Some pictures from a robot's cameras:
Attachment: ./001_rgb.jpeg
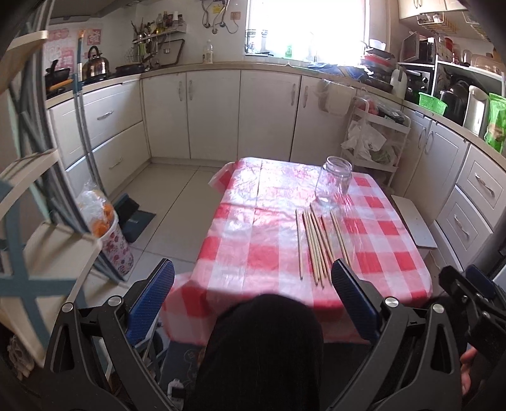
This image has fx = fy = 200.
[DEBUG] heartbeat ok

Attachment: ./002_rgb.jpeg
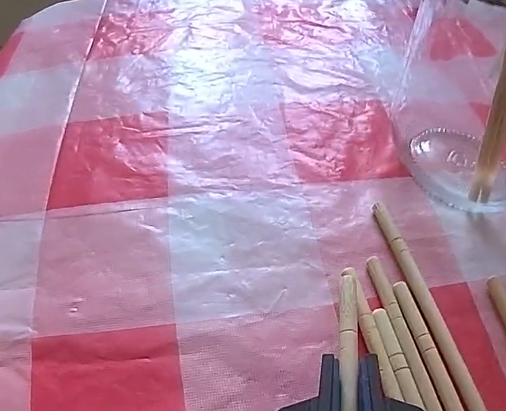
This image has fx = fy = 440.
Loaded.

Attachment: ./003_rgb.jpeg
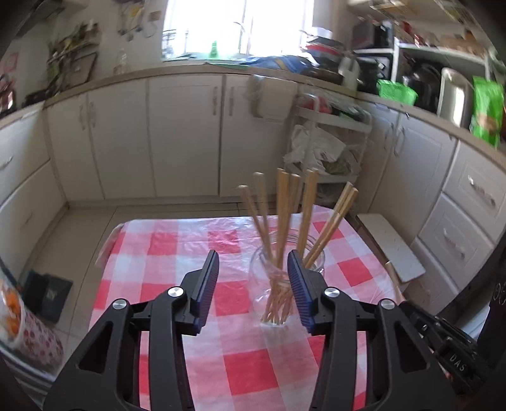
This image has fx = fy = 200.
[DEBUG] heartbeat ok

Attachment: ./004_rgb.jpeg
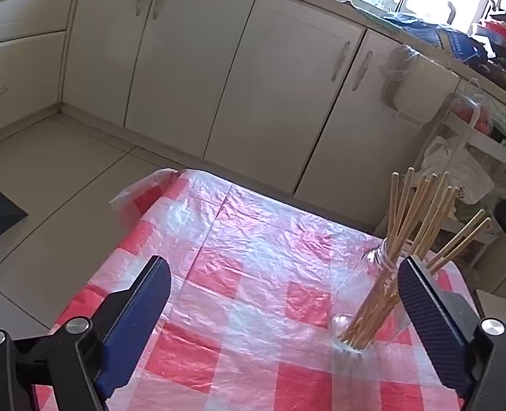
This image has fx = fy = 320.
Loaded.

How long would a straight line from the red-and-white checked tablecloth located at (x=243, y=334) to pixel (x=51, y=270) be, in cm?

Estimated: 66.5 centimetres.

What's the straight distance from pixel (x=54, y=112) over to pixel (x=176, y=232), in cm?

Estimated: 124.5 centimetres.

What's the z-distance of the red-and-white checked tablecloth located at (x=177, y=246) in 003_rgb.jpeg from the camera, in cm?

32.2 centimetres, roughly.

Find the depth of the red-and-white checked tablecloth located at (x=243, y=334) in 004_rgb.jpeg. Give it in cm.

I'd say 29.8 centimetres.

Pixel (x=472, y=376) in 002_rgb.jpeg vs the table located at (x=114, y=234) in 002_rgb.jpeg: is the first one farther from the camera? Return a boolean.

false

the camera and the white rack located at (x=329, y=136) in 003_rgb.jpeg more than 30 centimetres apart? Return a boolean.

true

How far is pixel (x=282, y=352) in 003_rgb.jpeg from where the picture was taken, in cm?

Depth: 19.3 centimetres.

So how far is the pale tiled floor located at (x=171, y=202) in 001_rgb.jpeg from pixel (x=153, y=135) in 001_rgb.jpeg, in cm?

approx 60.7 centimetres

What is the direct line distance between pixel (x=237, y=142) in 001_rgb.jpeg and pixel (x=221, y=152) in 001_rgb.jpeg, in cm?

Looks like 14.0 centimetres.

